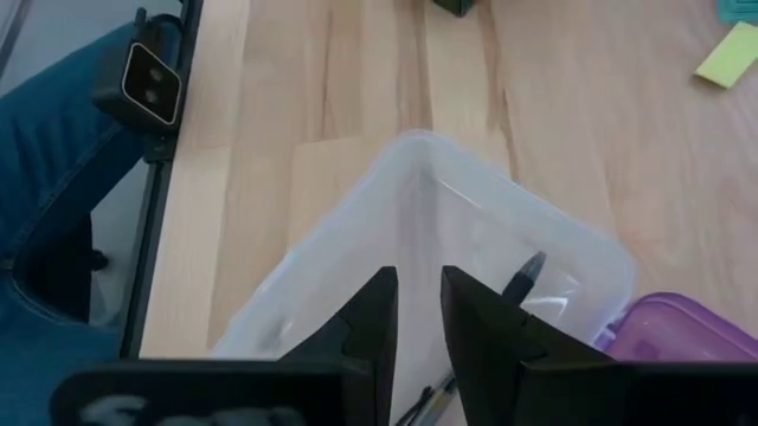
<question>Left or right: which way must the jaws travel to line up with the yellow eraser at (730, 59)?</question>
<answer>Right.</answer>
<question>Estimate the distance from the camera to the yellow eraser at (730, 59).</question>
<answer>About 21.5 cm.</answer>
<question>What vertical jog, in the end effector's frame, puts the fingertips in line with the yellow eraser at (730, 59)?</question>
<answer>Up by 6.2 cm.</answer>
